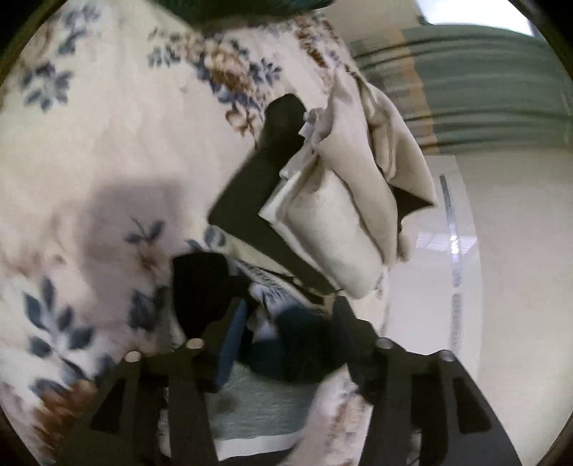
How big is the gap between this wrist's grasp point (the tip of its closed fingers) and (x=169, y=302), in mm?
103

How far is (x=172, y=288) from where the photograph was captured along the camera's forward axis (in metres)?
0.162

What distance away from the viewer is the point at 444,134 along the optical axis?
3.236ft

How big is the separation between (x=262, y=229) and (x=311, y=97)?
1.045 feet

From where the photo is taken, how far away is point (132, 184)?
0.137 metres

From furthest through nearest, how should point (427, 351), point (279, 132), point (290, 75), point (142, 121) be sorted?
point (427, 351) > point (290, 75) > point (279, 132) > point (142, 121)

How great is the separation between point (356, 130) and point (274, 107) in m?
0.162

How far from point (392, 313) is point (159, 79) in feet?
3.287

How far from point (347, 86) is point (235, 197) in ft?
0.513

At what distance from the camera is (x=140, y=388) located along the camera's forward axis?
2.03 inches

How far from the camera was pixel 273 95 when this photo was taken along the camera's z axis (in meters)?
0.283

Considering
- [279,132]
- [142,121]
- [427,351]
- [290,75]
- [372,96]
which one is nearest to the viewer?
[142,121]

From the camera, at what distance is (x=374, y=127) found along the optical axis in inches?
7.40

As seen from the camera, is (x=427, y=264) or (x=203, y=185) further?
(x=427, y=264)

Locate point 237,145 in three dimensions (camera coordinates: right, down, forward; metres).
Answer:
(-0.057, -0.112, 0.229)

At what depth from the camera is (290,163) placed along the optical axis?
217 mm

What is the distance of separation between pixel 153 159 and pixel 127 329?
0.138m

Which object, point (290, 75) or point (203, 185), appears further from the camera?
point (290, 75)

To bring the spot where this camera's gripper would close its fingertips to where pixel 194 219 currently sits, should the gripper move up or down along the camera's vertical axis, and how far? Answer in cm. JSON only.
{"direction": "up", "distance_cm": 5.7}

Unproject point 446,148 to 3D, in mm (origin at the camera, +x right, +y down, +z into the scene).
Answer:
(1027, -619, 1056)

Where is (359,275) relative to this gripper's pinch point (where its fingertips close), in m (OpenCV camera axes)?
(0.087, 0.003, 0.128)

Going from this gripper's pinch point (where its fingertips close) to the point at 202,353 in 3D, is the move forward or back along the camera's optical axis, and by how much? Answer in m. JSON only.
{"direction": "back", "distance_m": 0.058}

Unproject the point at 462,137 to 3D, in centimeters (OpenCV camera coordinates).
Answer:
(109.6, -66.7, 93.5)

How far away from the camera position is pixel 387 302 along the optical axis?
2.263 feet

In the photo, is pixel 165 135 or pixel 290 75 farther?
pixel 290 75

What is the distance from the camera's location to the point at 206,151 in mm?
196
